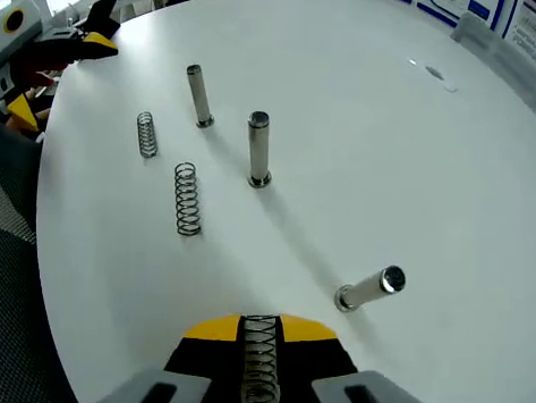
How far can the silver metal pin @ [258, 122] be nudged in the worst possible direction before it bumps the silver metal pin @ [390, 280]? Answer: 8.7 centimetres
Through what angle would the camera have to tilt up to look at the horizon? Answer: 60 degrees
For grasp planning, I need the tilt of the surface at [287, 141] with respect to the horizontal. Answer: 0 degrees
